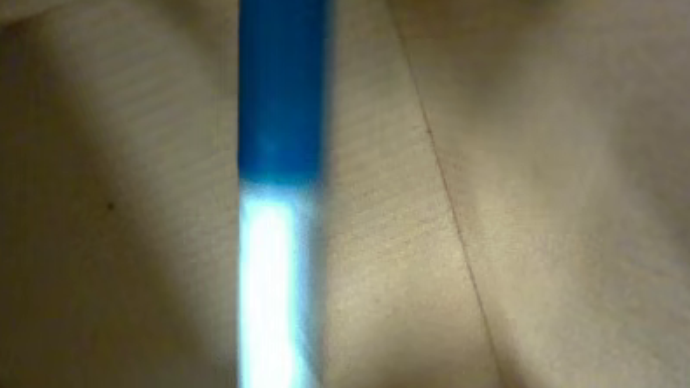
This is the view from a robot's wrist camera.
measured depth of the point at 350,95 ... 14.6 cm.
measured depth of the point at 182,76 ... 13.4 cm.
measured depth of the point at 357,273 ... 15.8 cm.
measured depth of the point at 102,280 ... 13.8 cm.
